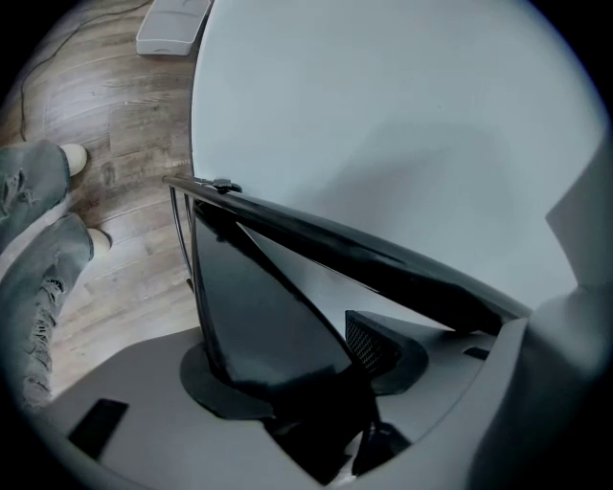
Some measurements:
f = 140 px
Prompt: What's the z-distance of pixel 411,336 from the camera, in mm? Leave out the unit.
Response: 52

